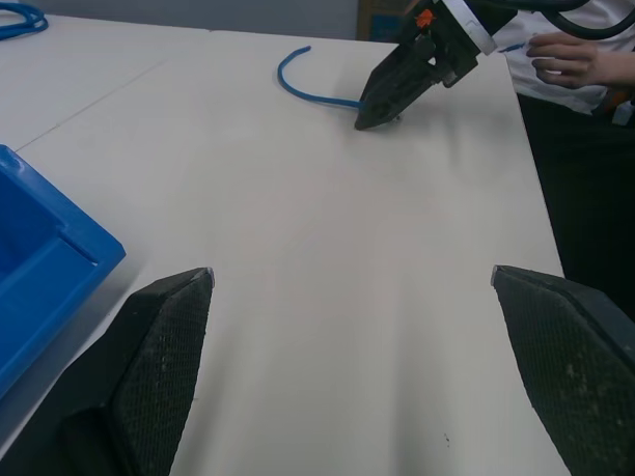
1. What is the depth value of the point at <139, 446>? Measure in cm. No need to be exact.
Around 6 centimetres.
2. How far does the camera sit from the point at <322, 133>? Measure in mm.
Its depth is about 339 millimetres.
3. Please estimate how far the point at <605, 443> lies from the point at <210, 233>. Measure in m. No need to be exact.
It comes to 0.21 metres.
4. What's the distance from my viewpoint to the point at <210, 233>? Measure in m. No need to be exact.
0.24 metres or so.
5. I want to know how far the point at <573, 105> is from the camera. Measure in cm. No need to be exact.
It's roughly 96 centimetres from the lens.
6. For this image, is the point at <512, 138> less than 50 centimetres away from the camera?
yes
